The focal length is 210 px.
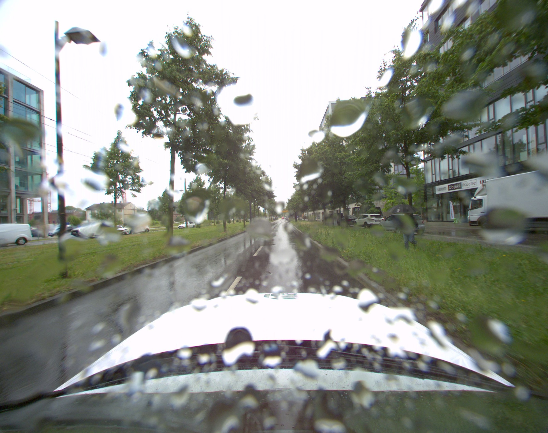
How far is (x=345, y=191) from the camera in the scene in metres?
18.8

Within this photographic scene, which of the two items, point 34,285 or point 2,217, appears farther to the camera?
point 2,217

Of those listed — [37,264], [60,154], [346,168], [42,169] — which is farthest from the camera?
[42,169]

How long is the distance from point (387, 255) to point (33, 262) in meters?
12.3

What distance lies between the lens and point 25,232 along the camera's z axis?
1959cm

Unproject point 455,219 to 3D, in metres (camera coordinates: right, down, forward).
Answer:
(18.99, 0.50, 21.89)

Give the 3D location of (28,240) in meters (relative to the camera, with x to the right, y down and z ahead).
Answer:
(-23.97, 2.34, 19.73)

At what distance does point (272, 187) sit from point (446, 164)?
26527 millimetres

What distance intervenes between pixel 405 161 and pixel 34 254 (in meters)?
18.7

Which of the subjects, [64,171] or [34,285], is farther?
[64,171]

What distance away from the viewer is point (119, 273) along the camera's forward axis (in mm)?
5456

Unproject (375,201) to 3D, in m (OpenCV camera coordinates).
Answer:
(22.73, -3.08, 47.60)

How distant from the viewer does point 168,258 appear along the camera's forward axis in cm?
762

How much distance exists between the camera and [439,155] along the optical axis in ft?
29.3

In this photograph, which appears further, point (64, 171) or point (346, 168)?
point (346, 168)

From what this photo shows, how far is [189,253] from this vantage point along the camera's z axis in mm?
9040

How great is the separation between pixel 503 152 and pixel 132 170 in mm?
35154

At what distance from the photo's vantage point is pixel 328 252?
903 cm

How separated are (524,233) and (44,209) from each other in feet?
191

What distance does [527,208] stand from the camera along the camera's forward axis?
11613mm

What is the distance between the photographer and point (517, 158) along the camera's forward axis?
17915 mm

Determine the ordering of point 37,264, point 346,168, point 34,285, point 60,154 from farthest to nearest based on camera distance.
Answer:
point 346,168
point 37,264
point 60,154
point 34,285

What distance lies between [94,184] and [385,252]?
25447 millimetres
